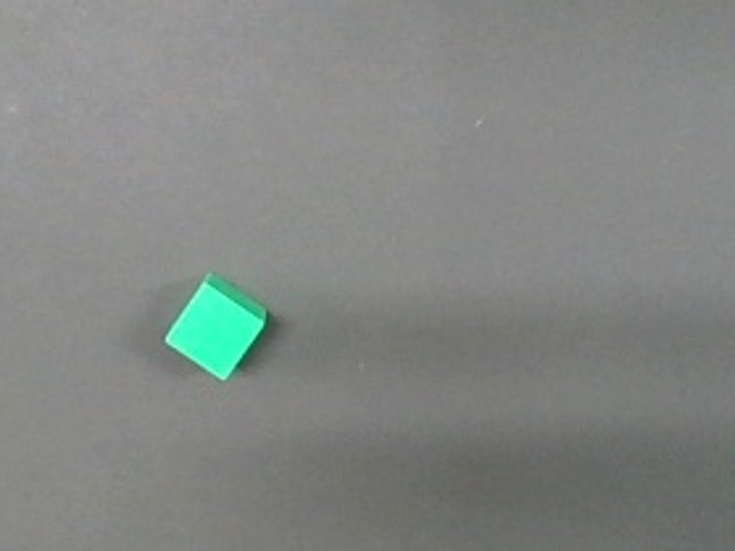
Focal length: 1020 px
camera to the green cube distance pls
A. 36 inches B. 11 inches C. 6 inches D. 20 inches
D
